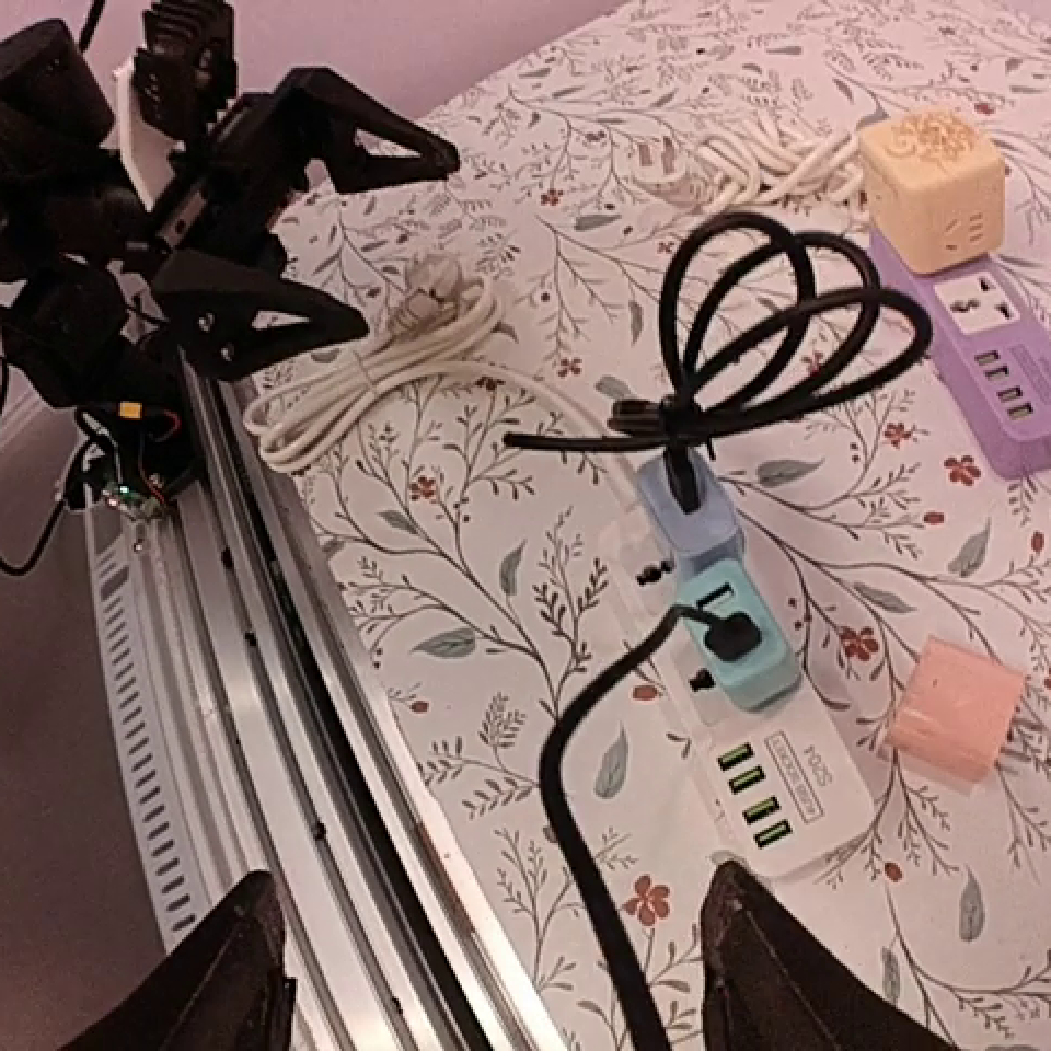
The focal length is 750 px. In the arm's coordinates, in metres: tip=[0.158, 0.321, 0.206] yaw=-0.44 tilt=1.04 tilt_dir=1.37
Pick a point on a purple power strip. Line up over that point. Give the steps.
Purple power strip: at (1028, 406)
Spot straight below the gripper: (691, 915)
Error right in the image ≈ 0.182 m
Error up in the image ≈ 0.170 m
Image right, in the arm's axes = (cos(yaw), sin(yaw)) = (cos(-0.44), sin(-0.44)) = (0.905, -0.426)
Image up, in the arm's axes = (-sin(yaw), cos(yaw)) = (0.426, 0.905)
Move = error right × image right + error up × image up = 0.182 × (0.905, -0.426) + 0.170 × (0.426, 0.905) = (0.237, 0.076) m
Goal = tip + move = (0.158, 0.321) + (0.237, 0.076) = (0.395, 0.397) m
Length of the move = √(0.237² + 0.076²) = 0.249 m
Already lined up (within 0.02 m)? 0.249 ≥ 0.02, so no
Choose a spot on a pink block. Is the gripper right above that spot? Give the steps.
Pink block: at (957, 706)
Spot straight below the gripper: (691, 915)
Error right in the image ≈ 0.109 m
Error up in the image ≈ 0.056 m
Image right, in the arm's axes = (cos(yaw), sin(yaw)) = (cos(-0.44), sin(-0.44)) = (0.905, -0.426)
Image up, in the arm's axes = (-sin(yaw), cos(yaw)) = (0.426, 0.905)
Move = error right × image right + error up × image up = 0.109 × (0.905, -0.426) + 0.056 × (0.426, 0.905) = (0.123, 0.004) m
Goal = tip + move = (0.158, 0.321) + (0.123, 0.004) = (0.281, 0.325) m
Length of the move = √(0.123² + 0.004²) = 0.123 m
Lined up (within 0.02 m)? 0.123 ≥ 0.02, so no
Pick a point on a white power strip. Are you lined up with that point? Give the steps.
White power strip: at (782, 789)
Spot straight below the gripper: (691, 915)
Error right in the image ≈ 0.040 m
Error up in the image ≈ 0.040 m
Image right, in the arm's axes = (cos(yaw), sin(yaw)) = (cos(-0.44), sin(-0.44)) = (0.905, -0.426)
Image up, in the arm's axes = (-sin(yaw), cos(yaw)) = (0.426, 0.905)
Move = error right × image right + error up × image up = 0.040 × (0.905, -0.426) + 0.040 × (0.426, 0.905) = (0.053, 0.019) m
Goal = tip + move = (0.158, 0.321) + (0.053, 0.019) = (0.211, 0.340) m
Length of the move = √(0.053² + 0.019²) = 0.056 m
Lined up (within 0.02 m)? 0.056 ≥ 0.02, so no
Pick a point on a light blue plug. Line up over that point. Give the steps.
Light blue plug: at (765, 673)
Spot straight below the gripper: (691, 915)
Error right in the image ≈ 0.040 m
Error up in the image ≈ 0.074 m
Image right, in the arm's axes = (cos(yaw), sin(yaw)) = (cos(-0.44), sin(-0.44)) = (0.905, -0.426)
Image up, in the arm's axes = (-sin(yaw), cos(yaw)) = (0.426, 0.905)
Move = error right × image right + error up × image up = 0.040 × (0.905, -0.426) + 0.074 × (0.426, 0.905) = (0.068, 0.050) m
Goal = tip + move = (0.158, 0.321) + (0.068, 0.050) = (0.226, 0.371) m
Length of the move = √(0.068² + 0.050²) = 0.084 m
Already lined up (within 0.02 m)? 0.084 ≥ 0.02, so no
